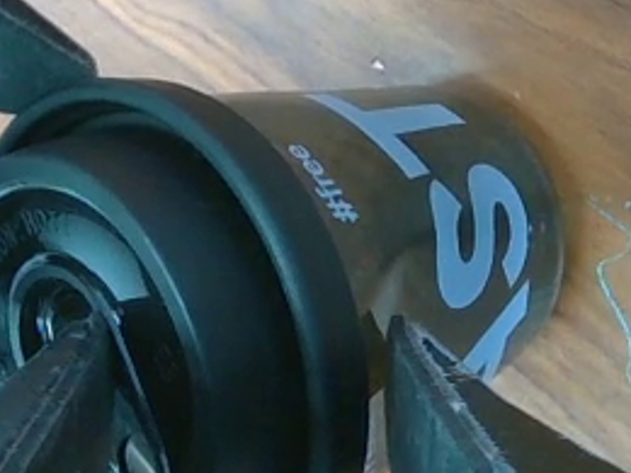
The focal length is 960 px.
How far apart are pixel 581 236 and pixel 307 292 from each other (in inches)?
3.72

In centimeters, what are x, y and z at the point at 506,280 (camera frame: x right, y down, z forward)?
(3.5, 0.8, 17.9)

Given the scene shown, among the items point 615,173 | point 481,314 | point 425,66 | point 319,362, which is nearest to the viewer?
point 319,362

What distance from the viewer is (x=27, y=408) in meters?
0.105

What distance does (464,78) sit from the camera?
0.215 metres

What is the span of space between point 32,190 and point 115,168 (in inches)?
0.71

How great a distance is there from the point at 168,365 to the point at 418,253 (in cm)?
4.5

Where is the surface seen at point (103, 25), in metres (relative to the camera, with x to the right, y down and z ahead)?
(-0.069, -0.069, 0.307)

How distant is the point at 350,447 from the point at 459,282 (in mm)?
43

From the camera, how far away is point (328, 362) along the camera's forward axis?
129 millimetres

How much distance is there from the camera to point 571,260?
0.679ft

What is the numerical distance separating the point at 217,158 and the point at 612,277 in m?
0.102

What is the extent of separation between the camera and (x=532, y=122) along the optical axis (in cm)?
20.5

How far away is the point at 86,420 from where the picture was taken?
115 millimetres

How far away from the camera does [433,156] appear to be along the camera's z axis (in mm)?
169

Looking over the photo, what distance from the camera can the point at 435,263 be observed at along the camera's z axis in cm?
15.9

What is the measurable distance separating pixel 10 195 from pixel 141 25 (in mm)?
156

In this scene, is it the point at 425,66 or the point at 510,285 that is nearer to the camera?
the point at 510,285

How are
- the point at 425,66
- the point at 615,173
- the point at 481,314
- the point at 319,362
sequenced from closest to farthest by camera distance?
the point at 319,362 → the point at 481,314 → the point at 615,173 → the point at 425,66

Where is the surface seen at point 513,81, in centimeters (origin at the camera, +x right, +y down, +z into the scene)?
(4.2, -3.3, 20.7)

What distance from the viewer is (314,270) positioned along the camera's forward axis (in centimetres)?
13.0

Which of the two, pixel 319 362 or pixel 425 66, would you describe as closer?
pixel 319 362

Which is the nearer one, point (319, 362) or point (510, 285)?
point (319, 362)
